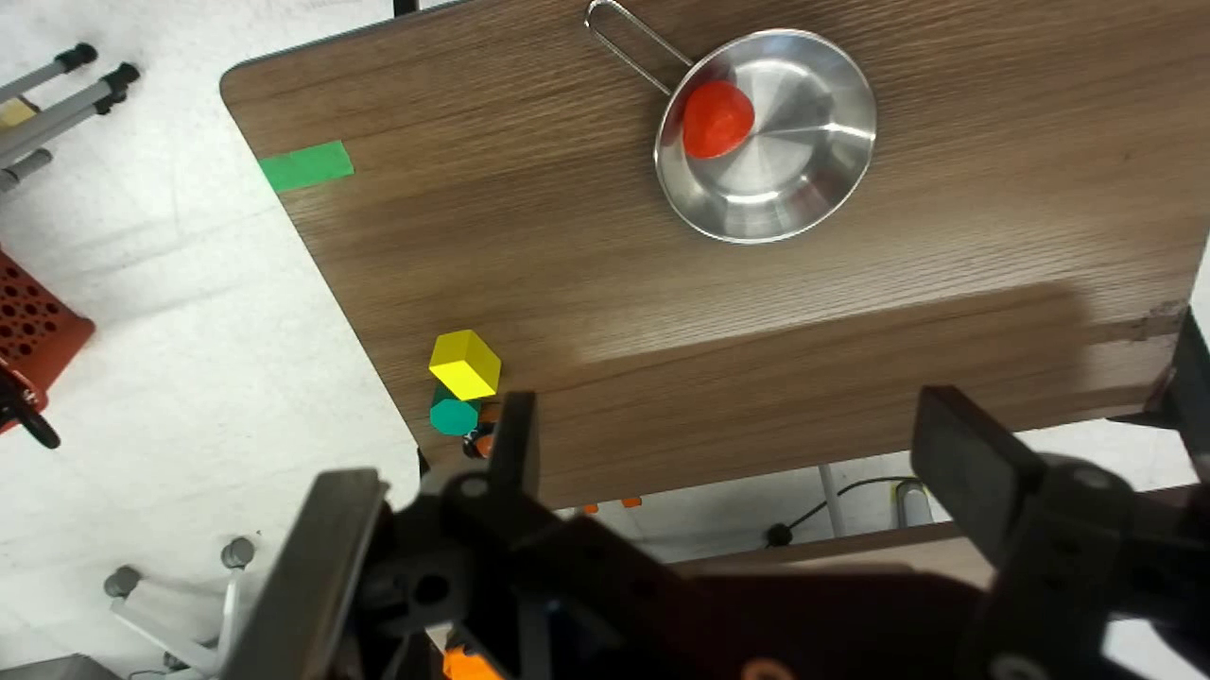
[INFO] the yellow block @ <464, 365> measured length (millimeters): 62
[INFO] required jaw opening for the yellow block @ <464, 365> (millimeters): 43
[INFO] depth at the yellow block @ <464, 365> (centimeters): 51.0
